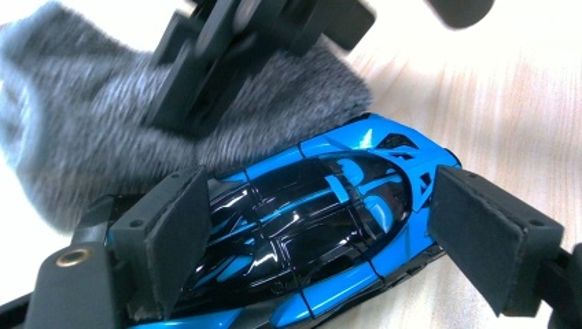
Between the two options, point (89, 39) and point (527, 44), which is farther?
point (527, 44)

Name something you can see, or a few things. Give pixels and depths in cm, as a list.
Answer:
- cloth (74,137): 10.2 cm

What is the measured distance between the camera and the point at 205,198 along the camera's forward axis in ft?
0.288

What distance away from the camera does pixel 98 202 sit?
0.094 m

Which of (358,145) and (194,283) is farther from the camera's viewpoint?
(358,145)

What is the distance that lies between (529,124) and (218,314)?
0.600 ft

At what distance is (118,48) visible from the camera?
0.121m

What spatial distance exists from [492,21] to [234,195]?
237mm

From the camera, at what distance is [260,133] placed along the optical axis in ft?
0.386

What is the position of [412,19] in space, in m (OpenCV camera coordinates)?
(0.090, -0.108, 0.221)

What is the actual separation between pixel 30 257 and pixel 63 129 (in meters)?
0.065

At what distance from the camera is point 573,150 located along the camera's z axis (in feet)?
0.500

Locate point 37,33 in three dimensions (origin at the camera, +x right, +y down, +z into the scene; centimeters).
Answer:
(-9.1, -4.7, 10.6)

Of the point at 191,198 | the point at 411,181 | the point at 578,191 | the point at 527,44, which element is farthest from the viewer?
the point at 527,44

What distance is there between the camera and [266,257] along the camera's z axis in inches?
3.35

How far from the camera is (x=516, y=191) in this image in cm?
14.0

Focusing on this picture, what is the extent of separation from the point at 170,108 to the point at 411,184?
0.290 feet

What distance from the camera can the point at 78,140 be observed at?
103mm
